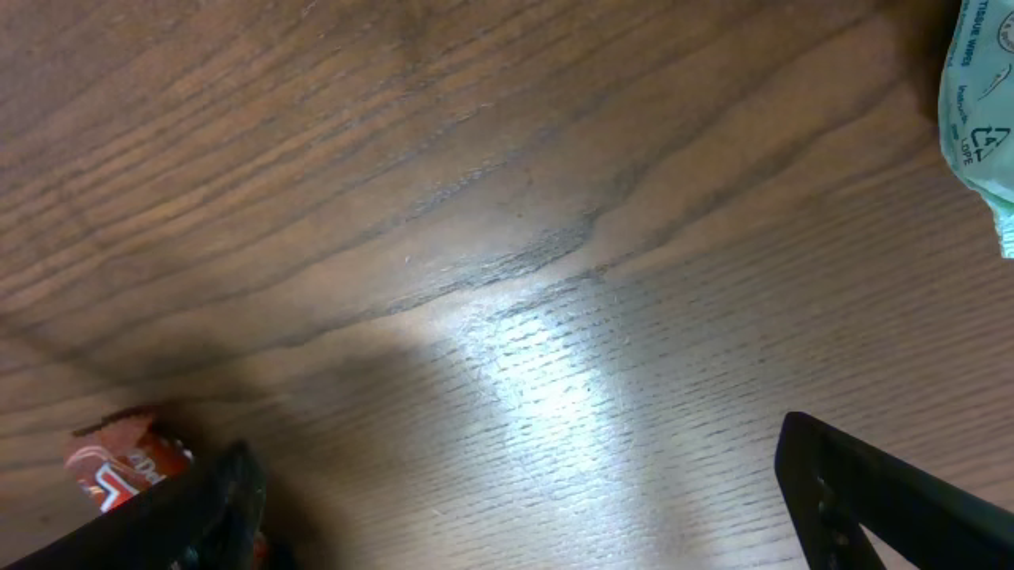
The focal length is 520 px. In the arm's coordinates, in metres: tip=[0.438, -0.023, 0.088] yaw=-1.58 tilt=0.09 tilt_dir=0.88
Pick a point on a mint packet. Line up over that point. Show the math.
Mint packet: at (976, 81)
Spot straight below the gripper: (521, 283)
Error right in the image ≈ 0.122 m
Error up in the image ≈ 0.068 m
Image right, in the arm's axes = (cos(yaw), sin(yaw)) = (cos(-1.58), sin(-1.58)) = (-0.009, -1.000)
Image up, in the arm's axes = (-sin(yaw), cos(yaw)) = (1.000, -0.009)
Move = error right * image right + error up * image up = 0.122 * (-0.009, -1.000) + 0.068 * (1.000, -0.009) = (0.067, -0.123) m
New position = tip + move = (0.438, -0.023) + (0.067, -0.123) = (0.505, -0.146) m
Distance to move = sqrt(0.067^2 + (-0.123)^2) = 0.140 m
Lined up before the move (within 0.02 m)? 0.140 >= 0.02, so no
